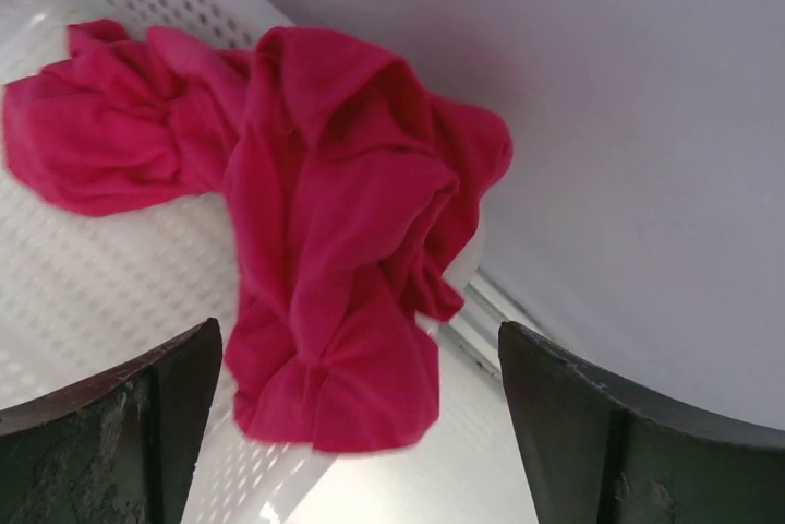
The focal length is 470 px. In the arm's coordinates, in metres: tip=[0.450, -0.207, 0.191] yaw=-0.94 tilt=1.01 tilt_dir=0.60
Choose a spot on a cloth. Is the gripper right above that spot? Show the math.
Cloth: pixel (352, 164)
Going straight down, the gripper lands at: (356, 330)
Gap right in the picture ≈ -0.003 m
Gap up in the picture ≈ 0.055 m
Picture right, in the arm's axes = (cos(yaw), sin(yaw)) = (cos(-0.94), sin(-0.94)) = (0.590, -0.808)
Picture up, in the arm's axes = (-sin(yaw), cos(yaw)) = (0.808, 0.590)
Move = gap right · picture right + gap up · picture up = -0.003 · (0.590, -0.808) + 0.055 · (0.808, 0.590) = (0.043, 0.035) m
Target = tip + move = (0.450, -0.207) + (0.043, 0.035) = (0.493, -0.172) m
Length of the move = √(0.043² + 0.035²) = 0.055 m
Lined up (within 0.02 m)? 0.055 ≥ 0.02, so no
